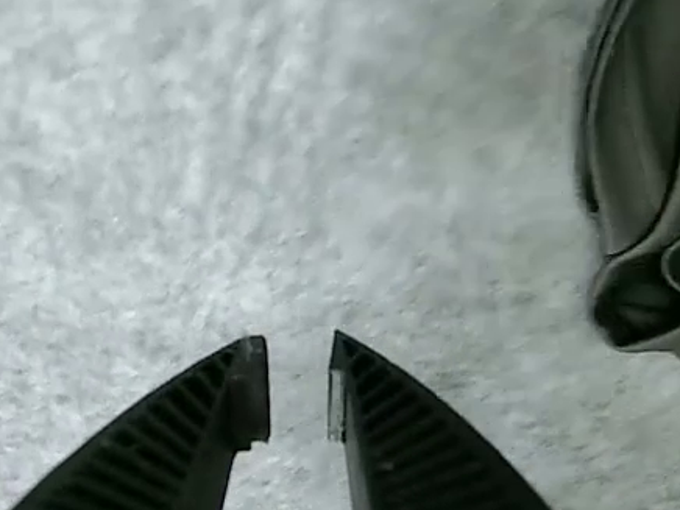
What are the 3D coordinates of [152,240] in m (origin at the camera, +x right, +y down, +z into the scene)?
(-0.049, -0.004, 0.183)

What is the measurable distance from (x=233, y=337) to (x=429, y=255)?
0.198 feet

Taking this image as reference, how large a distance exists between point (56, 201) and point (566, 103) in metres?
0.127

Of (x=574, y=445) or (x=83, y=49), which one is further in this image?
(x=574, y=445)

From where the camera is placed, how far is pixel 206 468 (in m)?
0.106

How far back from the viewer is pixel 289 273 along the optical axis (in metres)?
0.191

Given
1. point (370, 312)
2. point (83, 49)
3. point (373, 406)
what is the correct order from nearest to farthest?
point (373, 406)
point (83, 49)
point (370, 312)

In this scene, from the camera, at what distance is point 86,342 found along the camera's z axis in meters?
0.199

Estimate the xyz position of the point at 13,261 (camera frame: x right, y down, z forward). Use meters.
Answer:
(-0.086, 0.002, 0.183)

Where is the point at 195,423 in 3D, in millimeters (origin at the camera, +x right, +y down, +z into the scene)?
(-23, 26, 111)

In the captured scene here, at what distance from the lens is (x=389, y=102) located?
0.550 ft

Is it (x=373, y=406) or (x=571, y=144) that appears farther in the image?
(x=571, y=144)

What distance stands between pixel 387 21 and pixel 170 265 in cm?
8.4

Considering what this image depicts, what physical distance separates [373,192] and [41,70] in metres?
0.084

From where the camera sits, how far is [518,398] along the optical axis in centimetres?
22.1

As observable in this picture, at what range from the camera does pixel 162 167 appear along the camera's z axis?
17.2 cm

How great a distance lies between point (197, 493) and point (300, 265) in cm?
9.5

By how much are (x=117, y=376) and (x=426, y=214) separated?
10.2 cm

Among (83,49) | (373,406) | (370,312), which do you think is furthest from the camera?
(370,312)

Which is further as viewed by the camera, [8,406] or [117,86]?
[8,406]

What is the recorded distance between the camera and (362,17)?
157mm

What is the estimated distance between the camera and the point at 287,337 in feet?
0.667

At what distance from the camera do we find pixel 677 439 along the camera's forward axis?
235mm
